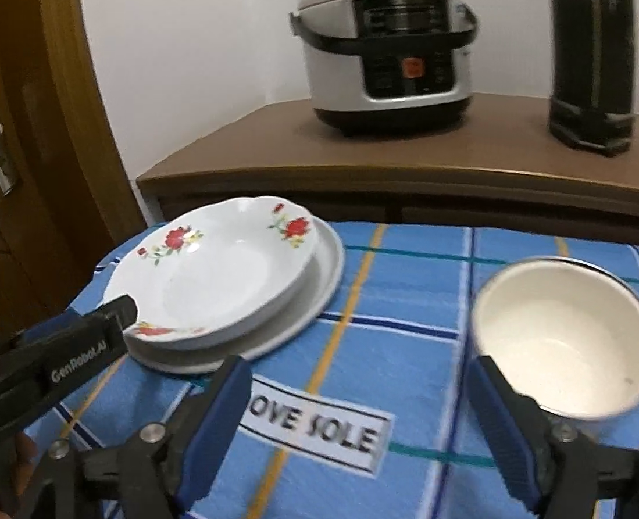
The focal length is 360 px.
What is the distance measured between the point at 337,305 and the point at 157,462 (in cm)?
18.7

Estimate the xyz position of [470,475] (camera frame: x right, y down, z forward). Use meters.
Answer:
(0.069, 0.102, 0.134)

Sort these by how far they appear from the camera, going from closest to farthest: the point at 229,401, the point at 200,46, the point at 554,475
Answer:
the point at 554,475
the point at 229,401
the point at 200,46

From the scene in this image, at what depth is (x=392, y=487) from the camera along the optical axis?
139mm

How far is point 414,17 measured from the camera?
298mm

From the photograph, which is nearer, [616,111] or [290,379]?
[290,379]

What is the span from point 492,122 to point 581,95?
142 millimetres

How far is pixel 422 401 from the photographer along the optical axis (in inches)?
6.81

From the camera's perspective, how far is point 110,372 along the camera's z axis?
231 mm

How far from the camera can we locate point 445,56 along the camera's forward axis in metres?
0.326

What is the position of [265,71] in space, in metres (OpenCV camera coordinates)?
(-0.127, -0.412, 0.702)

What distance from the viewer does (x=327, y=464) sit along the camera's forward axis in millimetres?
155

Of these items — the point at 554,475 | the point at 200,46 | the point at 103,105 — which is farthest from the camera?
the point at 200,46

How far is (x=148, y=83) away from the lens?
0.452 meters

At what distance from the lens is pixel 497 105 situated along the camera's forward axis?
47.7cm

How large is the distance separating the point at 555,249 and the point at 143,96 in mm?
556

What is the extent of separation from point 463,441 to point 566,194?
238 millimetres

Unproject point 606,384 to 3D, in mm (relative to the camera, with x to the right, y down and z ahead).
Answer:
(153, 68, 137)

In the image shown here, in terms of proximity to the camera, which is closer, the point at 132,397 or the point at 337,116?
the point at 132,397

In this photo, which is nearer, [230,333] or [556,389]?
[556,389]

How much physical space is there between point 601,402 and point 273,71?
0.786 metres

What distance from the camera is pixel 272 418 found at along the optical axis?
0.602 ft

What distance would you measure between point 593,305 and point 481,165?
0.577ft
